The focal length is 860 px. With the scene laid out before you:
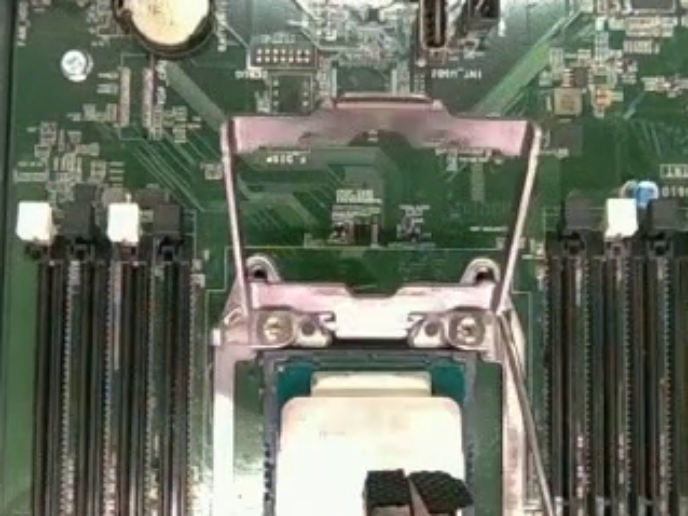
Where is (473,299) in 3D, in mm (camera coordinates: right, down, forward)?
(32, 10, 210)

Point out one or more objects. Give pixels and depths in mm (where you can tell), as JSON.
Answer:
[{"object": "cpu", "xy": [363, 419], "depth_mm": 206}, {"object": "cover", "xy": [382, 109]}]

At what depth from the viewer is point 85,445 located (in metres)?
0.211

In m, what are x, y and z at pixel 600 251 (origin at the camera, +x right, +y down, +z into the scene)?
(0.062, -0.002, 0.208)

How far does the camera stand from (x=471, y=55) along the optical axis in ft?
0.699

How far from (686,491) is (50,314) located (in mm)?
159

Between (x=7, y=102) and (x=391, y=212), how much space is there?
0.100 m

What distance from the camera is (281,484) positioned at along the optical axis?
205 millimetres

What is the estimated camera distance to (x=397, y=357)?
20.8cm

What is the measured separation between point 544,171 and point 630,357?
50 millimetres

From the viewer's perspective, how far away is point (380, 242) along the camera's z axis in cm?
21.3

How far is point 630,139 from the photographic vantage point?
0.701 ft

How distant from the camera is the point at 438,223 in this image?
0.213 meters

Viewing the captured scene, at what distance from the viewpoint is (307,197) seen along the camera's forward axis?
213 millimetres

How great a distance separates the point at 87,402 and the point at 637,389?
0.133 meters
